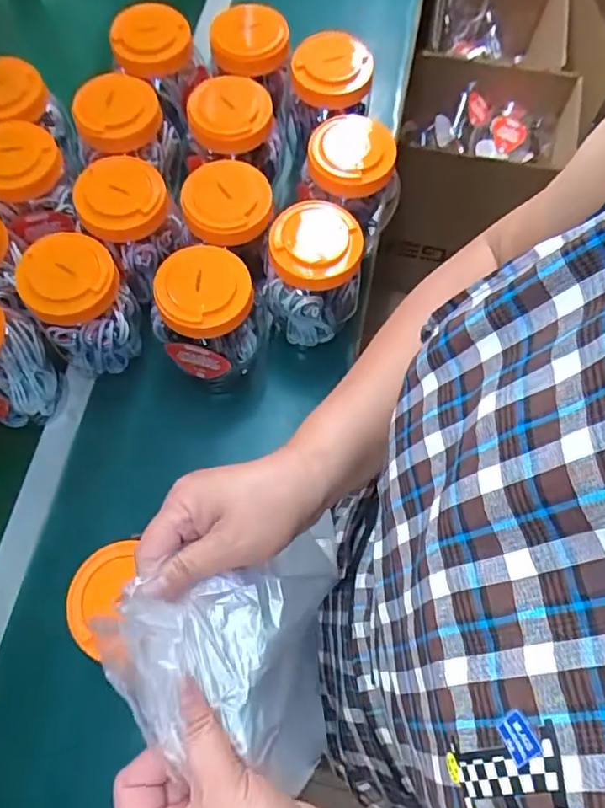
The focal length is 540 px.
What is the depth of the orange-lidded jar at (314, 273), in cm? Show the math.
Edge pixels: (317, 200), (309, 348)
Real size ≈ 16.2 cm
Size in pixels = √((317 − 309)² + (348 − 200)²) = 148 px
Distance = focal length × real size ÷ size in pixels = 540 × 16.2 ÷ 148 = 59.1 cm
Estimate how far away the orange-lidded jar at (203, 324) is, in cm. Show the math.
Edge pixels: (209, 245), (210, 386)
Real size ≈ 15.0 cm
Size in pixels = √((210 − 209)² + (386 − 245)²) = 141 px
Distance = focal length × real size ÷ size in pixels = 540 × 15.0 ÷ 141 = 57.4 cm
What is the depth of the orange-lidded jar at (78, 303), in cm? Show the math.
Edge pixels: (36, 240), (128, 365)
Real size ≈ 16.5 cm
Size in pixels = √((128 − 36)² + (365 − 240)²) = 155 px
Distance = focal length × real size ÷ size in pixels = 540 × 16.5 ÷ 155 = 57.5 cm
